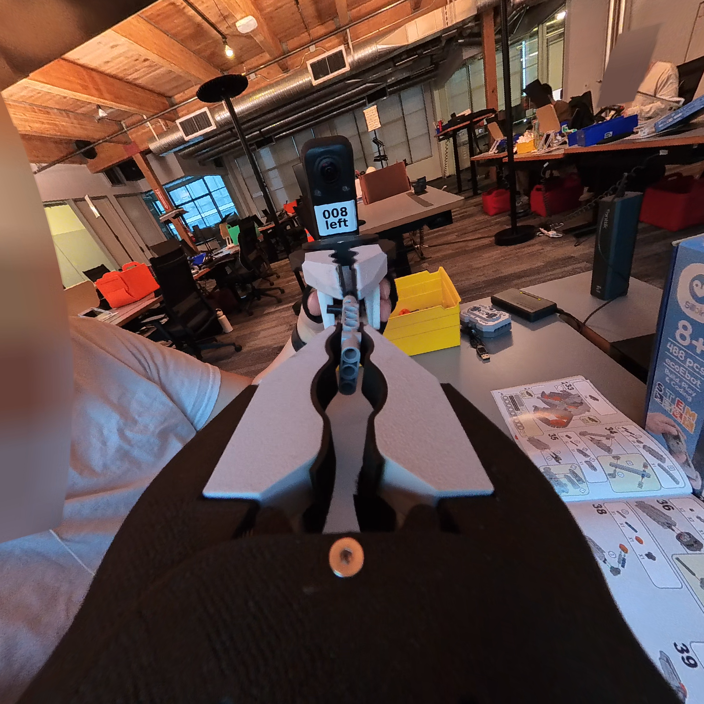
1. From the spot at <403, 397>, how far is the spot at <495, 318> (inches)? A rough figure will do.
Around 22 inches
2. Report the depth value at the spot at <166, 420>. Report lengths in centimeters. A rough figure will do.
Around 38 centimeters
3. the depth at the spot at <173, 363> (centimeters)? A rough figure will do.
Around 40 centimeters
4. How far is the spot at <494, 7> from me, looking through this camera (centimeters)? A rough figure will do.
Around 490 centimeters
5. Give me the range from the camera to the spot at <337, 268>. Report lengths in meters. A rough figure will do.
Around 0.18 meters
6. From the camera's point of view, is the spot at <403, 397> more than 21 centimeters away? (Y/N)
N
